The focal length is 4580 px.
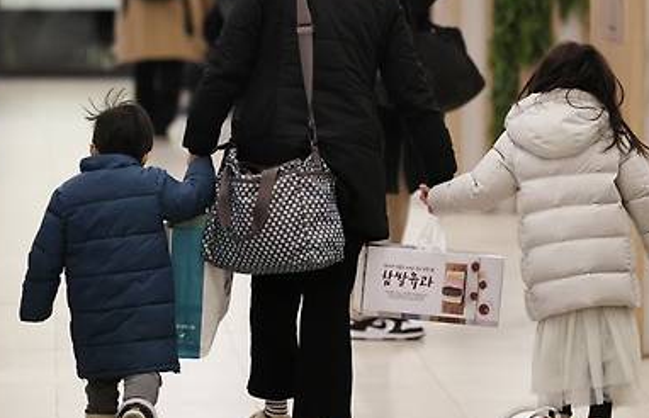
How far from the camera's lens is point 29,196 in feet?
78.9

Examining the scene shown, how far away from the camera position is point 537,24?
22.2 meters

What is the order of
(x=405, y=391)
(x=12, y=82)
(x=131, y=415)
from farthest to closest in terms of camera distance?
(x=12, y=82) → (x=405, y=391) → (x=131, y=415)

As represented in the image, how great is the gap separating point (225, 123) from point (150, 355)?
0.82 m

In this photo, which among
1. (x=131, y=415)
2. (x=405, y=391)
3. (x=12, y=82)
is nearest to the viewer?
(x=131, y=415)

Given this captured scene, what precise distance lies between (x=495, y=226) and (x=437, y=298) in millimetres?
9873

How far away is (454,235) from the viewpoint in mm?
21341

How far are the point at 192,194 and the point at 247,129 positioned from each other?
246mm

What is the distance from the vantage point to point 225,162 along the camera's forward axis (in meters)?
12.2

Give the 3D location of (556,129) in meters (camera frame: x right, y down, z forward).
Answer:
(0.60, -0.20, 11.85)

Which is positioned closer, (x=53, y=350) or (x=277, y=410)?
(x=277, y=410)

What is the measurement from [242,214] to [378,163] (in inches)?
19.0

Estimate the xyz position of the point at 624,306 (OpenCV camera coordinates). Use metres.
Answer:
(0.78, 0.26, 11.98)

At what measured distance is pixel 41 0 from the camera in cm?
3994

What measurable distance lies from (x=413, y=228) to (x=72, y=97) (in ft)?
52.7

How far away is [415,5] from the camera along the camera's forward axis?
15.5m

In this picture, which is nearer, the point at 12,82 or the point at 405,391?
the point at 405,391

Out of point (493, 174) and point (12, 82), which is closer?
point (493, 174)

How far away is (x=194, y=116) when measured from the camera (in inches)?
479

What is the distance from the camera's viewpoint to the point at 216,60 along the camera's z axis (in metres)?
12.0

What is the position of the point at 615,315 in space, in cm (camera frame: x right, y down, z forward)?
(76, 28, 1202)

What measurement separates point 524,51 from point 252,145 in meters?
10.4

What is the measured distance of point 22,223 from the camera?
21988 mm
